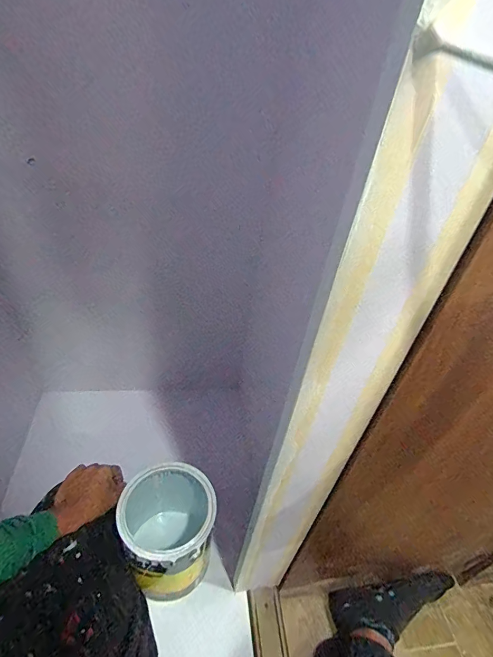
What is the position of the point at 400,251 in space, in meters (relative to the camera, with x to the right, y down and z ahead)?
(0.103, -0.052, 0.247)

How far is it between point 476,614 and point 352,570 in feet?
1.265

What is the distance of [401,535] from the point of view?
716 millimetres

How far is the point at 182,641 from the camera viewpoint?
0.651m

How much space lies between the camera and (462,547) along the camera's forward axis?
70.9 centimetres

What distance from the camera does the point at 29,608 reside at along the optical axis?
1.755ft

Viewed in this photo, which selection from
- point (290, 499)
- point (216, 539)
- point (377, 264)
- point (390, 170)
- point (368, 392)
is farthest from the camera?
point (216, 539)

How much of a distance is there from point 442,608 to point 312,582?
1.062ft

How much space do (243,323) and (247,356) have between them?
0.256ft

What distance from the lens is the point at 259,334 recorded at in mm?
852

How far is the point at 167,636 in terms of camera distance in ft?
2.147

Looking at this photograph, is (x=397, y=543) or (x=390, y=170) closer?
(x=390, y=170)

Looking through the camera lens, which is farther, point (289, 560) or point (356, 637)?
point (356, 637)

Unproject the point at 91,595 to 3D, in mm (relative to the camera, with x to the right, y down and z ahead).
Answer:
(-244, 419, 580)

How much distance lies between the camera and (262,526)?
0.518 metres

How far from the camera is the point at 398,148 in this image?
0.670 ft

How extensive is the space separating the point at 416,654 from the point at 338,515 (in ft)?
1.123

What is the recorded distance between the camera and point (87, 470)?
2.235 ft

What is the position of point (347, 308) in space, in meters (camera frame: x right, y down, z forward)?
(0.075, -0.015, 0.276)

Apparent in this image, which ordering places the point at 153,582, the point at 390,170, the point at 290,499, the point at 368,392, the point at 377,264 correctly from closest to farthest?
the point at 390,170
the point at 377,264
the point at 368,392
the point at 290,499
the point at 153,582

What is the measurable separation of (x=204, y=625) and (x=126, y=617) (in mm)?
164

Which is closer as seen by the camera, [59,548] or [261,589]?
[59,548]

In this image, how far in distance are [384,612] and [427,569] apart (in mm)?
122
